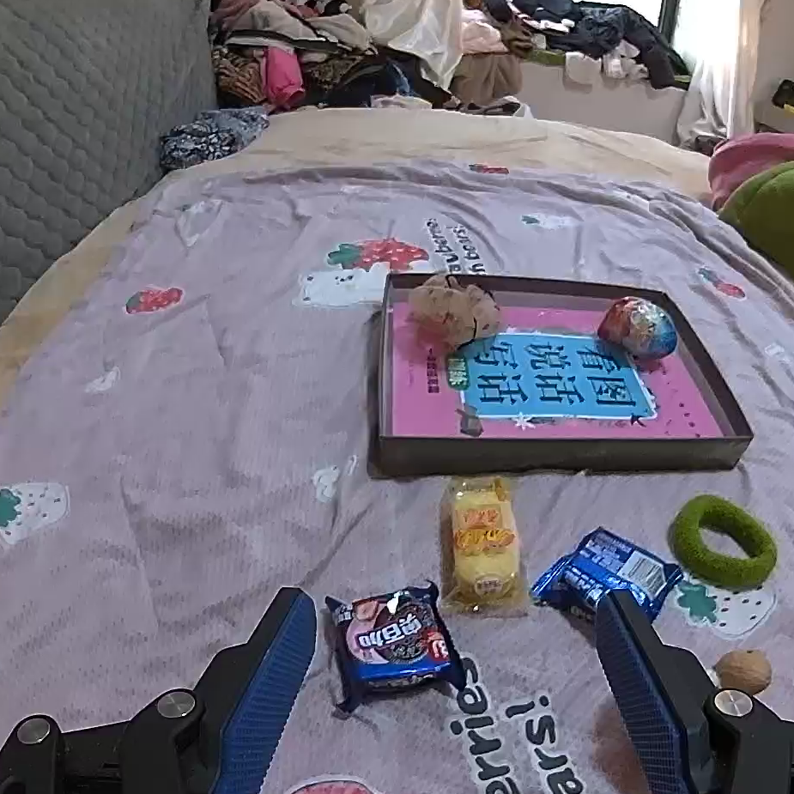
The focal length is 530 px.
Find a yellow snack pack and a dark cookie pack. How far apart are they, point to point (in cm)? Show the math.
Yellow snack pack: pixel (482, 543), depth ≈ 31.2 cm
Dark cookie pack: pixel (394, 642), depth ≈ 26.2 cm
Gap across the image ≈ 6.5 cm
Depth gap = 31.2 − 26.2 = 5.0 cm
Distance = √(gap across the image² + depth gap²) = √(6.5² + 5.0²) = 8.2 cm
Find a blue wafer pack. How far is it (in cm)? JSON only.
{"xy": [604, 573], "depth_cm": 29.8}
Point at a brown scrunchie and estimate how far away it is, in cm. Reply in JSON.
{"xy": [454, 307], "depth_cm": 43.0}
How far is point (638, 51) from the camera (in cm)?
210.7
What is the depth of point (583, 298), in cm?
53.8
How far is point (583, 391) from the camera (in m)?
0.451
